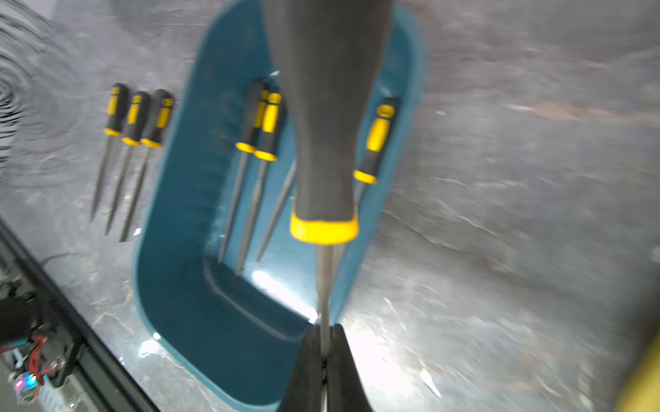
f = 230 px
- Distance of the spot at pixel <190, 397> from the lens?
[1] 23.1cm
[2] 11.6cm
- 1
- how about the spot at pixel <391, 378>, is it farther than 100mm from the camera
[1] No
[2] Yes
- 2
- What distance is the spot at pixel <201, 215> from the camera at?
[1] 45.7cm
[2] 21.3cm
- 2
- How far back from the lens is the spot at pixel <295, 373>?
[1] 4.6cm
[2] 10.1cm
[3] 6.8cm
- 3
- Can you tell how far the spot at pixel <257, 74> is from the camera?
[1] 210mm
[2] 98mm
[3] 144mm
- 1
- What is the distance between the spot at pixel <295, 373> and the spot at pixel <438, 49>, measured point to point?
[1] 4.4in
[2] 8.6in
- 2
